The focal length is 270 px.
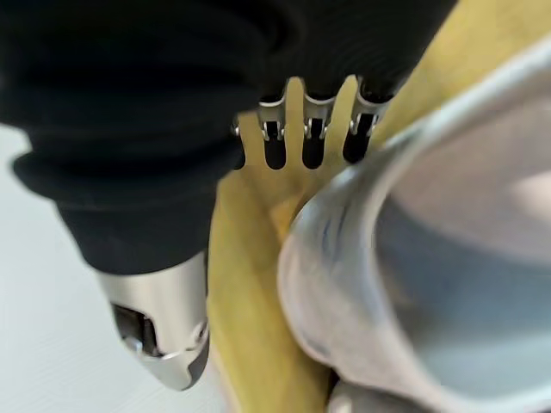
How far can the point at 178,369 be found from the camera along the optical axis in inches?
3.05

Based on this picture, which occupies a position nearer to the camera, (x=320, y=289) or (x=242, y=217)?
(x=320, y=289)

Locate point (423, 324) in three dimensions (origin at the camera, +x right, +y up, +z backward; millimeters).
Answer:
(90, -59, -151)

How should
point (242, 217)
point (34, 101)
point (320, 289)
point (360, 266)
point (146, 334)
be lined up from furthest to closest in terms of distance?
point (242, 217), point (320, 289), point (360, 266), point (146, 334), point (34, 101)

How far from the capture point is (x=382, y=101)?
122mm

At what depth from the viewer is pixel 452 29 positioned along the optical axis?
185mm

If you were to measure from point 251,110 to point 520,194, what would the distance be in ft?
0.518

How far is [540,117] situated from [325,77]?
0.106 m

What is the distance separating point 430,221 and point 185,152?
15.4cm

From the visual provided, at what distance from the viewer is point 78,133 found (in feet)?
0.137

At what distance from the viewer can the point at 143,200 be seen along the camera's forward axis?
48mm

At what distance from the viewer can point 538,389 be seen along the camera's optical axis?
10.5 centimetres

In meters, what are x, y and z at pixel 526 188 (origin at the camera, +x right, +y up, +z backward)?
(0.135, 0.015, -0.137)

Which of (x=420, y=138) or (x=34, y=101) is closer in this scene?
(x=34, y=101)

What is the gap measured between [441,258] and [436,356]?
0.174 ft

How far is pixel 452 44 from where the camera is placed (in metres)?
0.185

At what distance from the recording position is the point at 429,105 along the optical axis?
18.4 cm

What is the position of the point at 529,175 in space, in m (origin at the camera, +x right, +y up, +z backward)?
(0.133, 0.021, -0.133)

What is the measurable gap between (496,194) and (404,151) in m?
0.081

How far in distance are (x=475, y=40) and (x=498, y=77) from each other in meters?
0.093

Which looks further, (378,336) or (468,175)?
(468,175)

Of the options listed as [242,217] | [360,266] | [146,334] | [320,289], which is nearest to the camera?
[146,334]

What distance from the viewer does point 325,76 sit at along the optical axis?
70mm
